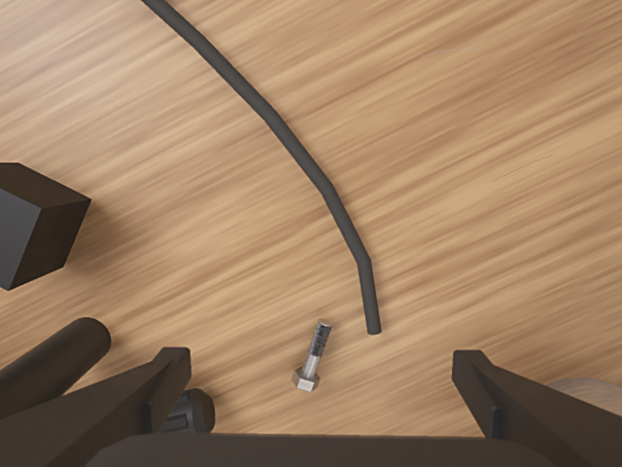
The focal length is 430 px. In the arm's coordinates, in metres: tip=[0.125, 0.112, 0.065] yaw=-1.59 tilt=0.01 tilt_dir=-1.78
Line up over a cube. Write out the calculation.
Cube: pixel (35, 224)
Where the gripper would land: (320, 326)
Offset right in the image ≈ -0.088 m
Offset up in the image ≈ 0.042 m
Image right, in the arm's axes = (cos(yaw), sin(yaw)) = (cos(-1.59), sin(-1.59)) = (-0.019, -1.000)
Image up, in the arm's axes = (-sin(yaw), cos(yaw)) = (1.000, -0.019)
Move = offset right × image right + offset up × image up = -0.088 × (-0.019, -1.000) + 0.042 × (1.000, -0.019) = (0.044, 0.087) m
Goal = tip + move = (0.125, 0.112) + (0.044, 0.087) = (0.169, 0.199) m
Distance to move = √(0.044² + 0.087²) = 0.097 m
Lined up before the move (within 0.02 m)? 0.097 ≥ 0.02, so no
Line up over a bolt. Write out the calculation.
Bolt: pixel (313, 358)
Where the gripper would land: (320, 326)
Offset right in the image ≈ -0.003 m
Offset up in the image ≈ -0.012 m
Image right, in the arm's axes = (cos(yaw), sin(yaw)) = (cos(-1.59), sin(-1.59)) = (-0.019, -1.000)
Image up, in the arm's axes = (-sin(yaw), cos(yaw)) = (1.000, -0.019)
Move = offset right × image right + offset up × image up = -0.003 × (-0.019, -1.000) + (-0.012) × (1.000, -0.019) = (-0.012, 0.003) m
Goal = tip + move = (0.125, 0.112) + (-0.012, 0.003) = (0.113, 0.115) m
Distance to move = √((-0.012)² + 0.003²) = 0.012 m
Lined up before the move (within 0.02 m)? 0.012 < 0.02, so yes
